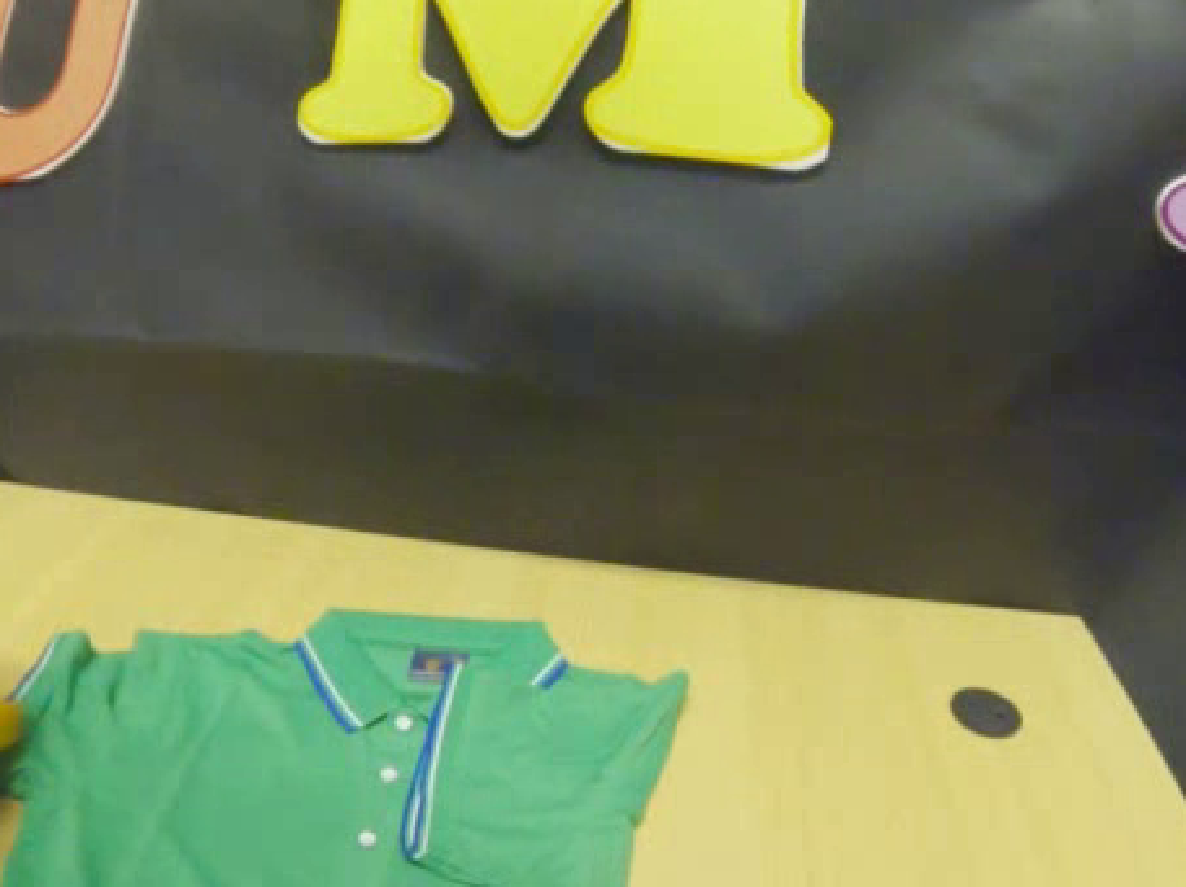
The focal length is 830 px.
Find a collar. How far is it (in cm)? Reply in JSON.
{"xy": [346, 647], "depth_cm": 51.8}
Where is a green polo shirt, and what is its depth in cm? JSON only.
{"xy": [393, 763], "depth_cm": 43.9}
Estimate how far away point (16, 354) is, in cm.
57.7
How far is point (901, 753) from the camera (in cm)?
48.6
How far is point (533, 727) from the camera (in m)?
0.477
